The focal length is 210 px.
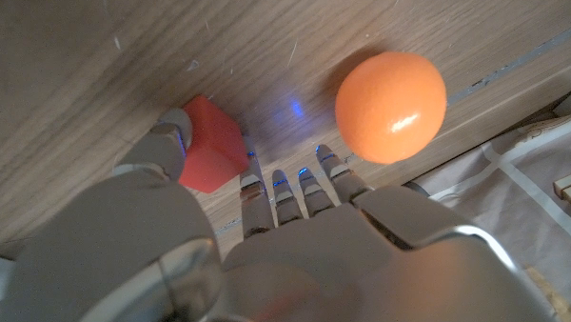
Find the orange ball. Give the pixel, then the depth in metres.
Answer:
(390, 106), 0.130 metres

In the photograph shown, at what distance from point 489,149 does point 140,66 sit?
58.4cm

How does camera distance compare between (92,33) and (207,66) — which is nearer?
(92,33)

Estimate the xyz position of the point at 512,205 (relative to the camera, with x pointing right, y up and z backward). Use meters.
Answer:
(0.402, -0.073, -0.377)

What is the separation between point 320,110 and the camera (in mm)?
194

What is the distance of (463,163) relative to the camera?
17.46 inches

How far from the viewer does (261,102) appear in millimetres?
163

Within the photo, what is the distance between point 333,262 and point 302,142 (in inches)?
6.64

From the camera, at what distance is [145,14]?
10.1 cm

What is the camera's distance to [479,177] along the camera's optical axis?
42.5 cm

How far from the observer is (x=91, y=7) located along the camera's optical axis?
9.3 centimetres

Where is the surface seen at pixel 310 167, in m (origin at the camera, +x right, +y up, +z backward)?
(0.032, -0.008, -0.267)

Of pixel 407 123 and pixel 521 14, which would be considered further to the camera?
pixel 521 14

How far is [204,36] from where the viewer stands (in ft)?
0.383

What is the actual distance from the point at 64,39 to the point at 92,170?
0.093m

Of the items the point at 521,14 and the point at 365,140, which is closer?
the point at 365,140

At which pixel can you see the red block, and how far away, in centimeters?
[211, 144], 12.0 centimeters

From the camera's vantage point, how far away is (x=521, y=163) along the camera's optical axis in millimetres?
389

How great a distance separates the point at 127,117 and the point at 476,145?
58.0 cm
